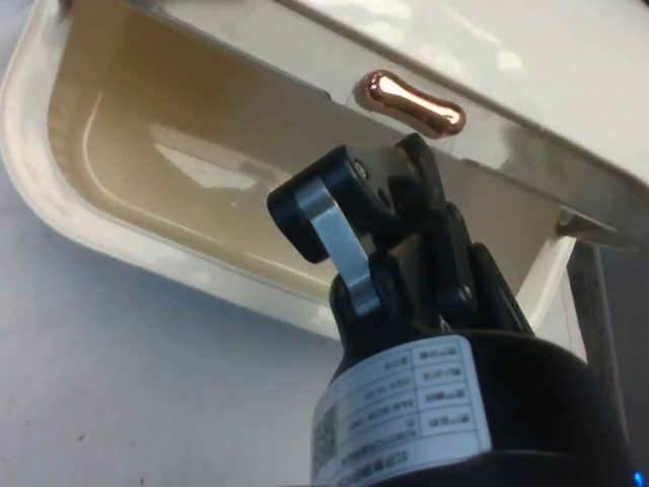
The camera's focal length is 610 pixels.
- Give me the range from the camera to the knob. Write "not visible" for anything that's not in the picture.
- Looks like 25.4 centimetres.
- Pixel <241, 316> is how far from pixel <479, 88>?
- Estimated: 29.9 centimetres.
